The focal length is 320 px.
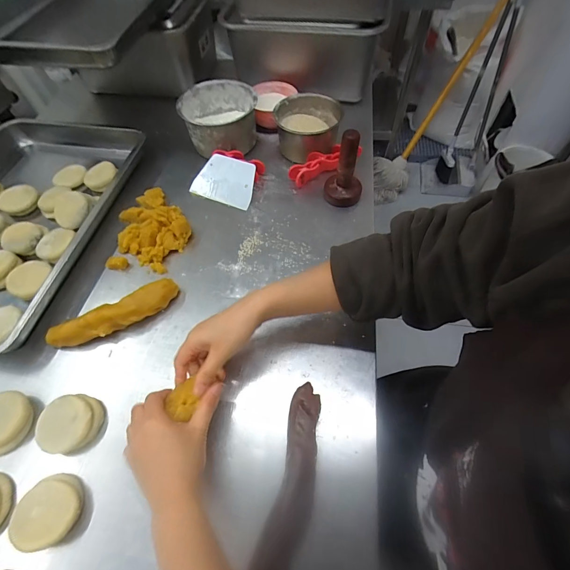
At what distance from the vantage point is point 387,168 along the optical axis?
1700mm

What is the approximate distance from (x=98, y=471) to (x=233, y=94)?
27.83 inches

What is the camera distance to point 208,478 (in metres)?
0.37

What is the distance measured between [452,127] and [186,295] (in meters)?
1.98

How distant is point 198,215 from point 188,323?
21.7cm

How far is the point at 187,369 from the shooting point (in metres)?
0.40

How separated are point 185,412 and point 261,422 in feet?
0.33

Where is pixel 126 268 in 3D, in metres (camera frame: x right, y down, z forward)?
(-0.266, -0.028, 0.544)

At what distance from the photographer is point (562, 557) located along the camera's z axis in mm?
125

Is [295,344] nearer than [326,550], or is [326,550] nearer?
[326,550]

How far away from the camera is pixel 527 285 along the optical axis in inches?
8.80

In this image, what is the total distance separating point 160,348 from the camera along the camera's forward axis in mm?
467

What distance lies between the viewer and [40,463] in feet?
1.31

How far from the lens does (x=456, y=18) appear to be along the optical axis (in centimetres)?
170.1

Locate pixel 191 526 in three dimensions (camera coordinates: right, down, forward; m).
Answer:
(-0.078, 0.202, 0.271)

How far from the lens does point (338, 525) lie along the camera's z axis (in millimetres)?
340

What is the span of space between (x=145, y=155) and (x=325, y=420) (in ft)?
1.98

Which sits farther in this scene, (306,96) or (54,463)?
(306,96)

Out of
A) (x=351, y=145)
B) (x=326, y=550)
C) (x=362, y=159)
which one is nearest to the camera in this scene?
(x=326, y=550)

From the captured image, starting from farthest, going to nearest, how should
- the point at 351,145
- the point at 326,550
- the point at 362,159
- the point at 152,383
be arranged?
the point at 362,159
the point at 351,145
the point at 152,383
the point at 326,550

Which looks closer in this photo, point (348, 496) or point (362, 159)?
point (348, 496)

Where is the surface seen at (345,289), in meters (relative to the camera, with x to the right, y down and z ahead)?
(0.068, 0.006, 0.365)

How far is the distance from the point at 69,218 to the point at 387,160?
1607 millimetres
